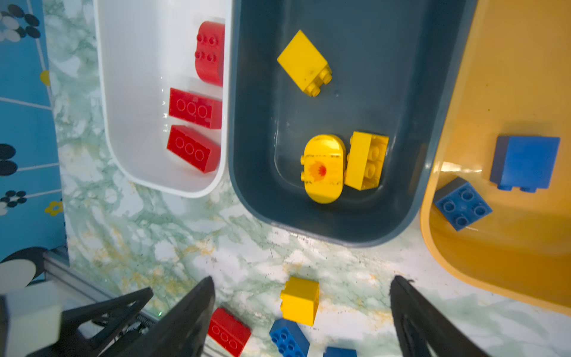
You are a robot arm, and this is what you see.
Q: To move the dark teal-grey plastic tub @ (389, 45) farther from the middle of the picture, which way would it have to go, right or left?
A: Right
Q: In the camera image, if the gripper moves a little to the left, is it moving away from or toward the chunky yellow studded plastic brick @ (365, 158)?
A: Away from
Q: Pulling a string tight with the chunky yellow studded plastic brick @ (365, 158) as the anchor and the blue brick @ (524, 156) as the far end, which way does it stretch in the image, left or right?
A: Right
